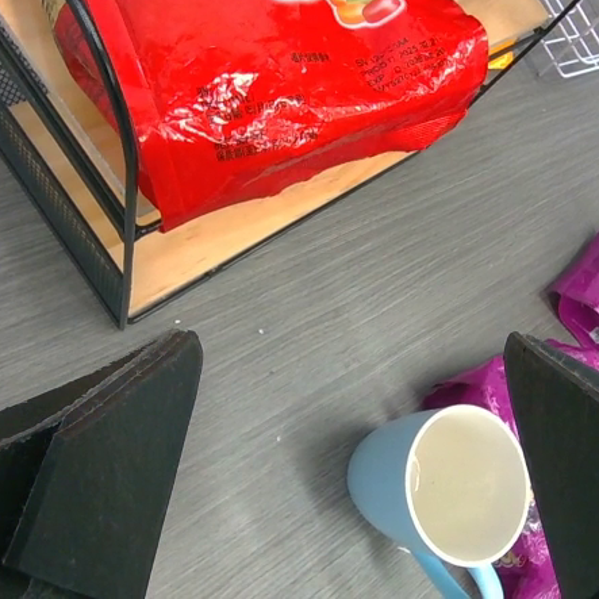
Q1. Which way must the camera pan, right or left, for the blue mug at (437, 476) to leave the frame without ever passing the middle?
(a) right
(b) left
A1. b

Q2. Should a stitched panorama frame go on the left or right edge to reveal more space on the blue mug at (437, 476)'s side of the gripper?
(a) left
(b) right
A2. b

